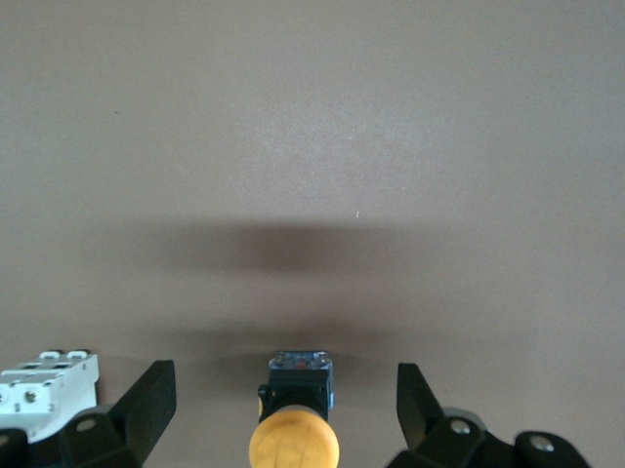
| the white breaker at (49,389) lateral side vs the fingertips | Left. |
| remaining stroke from the fingertips to the white breaker at (49,389) | 0.030 m. |
| tool-frame move to the yellow button at (291,439) | Right 0.001 m, down 0.026 m and back 0.008 m. |
| the white breaker at (49,389) vertical displacement from TCP boresight, wrist camera | Down 0.024 m. |
